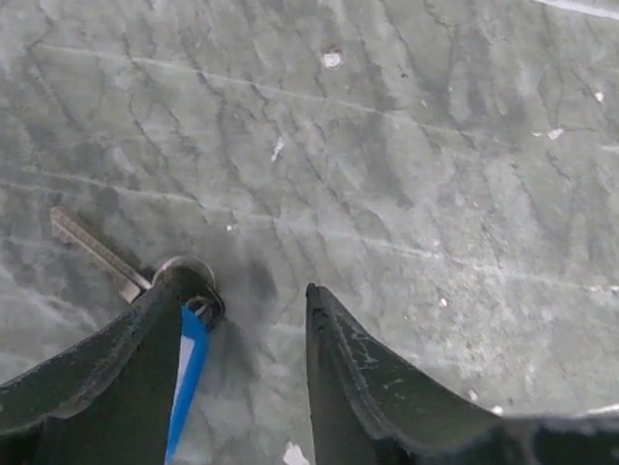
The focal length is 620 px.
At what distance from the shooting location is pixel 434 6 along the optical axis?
0.572 ft

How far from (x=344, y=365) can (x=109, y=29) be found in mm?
114

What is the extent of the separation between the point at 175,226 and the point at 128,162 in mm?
21

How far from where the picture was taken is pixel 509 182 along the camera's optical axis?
182 millimetres

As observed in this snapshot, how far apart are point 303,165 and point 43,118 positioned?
0.230 feet

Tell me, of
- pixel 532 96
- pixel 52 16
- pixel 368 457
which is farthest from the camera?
pixel 532 96

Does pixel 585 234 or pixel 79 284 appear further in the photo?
pixel 585 234

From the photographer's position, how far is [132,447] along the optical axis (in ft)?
0.315

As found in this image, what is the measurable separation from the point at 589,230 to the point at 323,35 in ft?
0.316

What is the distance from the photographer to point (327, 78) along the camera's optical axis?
0.170 meters

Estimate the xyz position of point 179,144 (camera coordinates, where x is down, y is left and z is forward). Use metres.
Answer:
(-0.024, 0.035, 0.164)

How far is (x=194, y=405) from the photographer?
0.169 metres

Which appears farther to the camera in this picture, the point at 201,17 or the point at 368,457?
the point at 201,17

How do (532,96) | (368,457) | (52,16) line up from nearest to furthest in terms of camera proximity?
1. (368,457)
2. (52,16)
3. (532,96)

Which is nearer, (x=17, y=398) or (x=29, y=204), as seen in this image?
(x=17, y=398)

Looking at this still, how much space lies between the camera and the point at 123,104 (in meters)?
0.161

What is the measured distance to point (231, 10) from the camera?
0.164 metres

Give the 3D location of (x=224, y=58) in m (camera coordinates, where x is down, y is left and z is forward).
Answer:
(-0.047, 0.023, 0.165)

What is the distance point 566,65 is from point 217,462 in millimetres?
150

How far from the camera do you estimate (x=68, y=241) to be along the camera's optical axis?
16.0 centimetres

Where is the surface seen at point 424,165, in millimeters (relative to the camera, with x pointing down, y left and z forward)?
(-19, -32, 177)

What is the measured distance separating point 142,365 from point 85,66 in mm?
91

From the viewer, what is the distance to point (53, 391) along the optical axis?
0.081m
